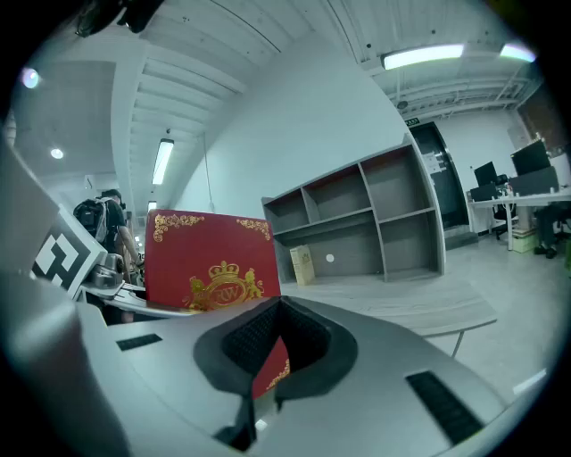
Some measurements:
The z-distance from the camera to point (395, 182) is 52 cm.
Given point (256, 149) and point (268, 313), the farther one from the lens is point (256, 149).
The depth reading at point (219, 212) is 145 cm.
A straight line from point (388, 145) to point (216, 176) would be 165 cm long.
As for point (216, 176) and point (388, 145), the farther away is point (216, 176).
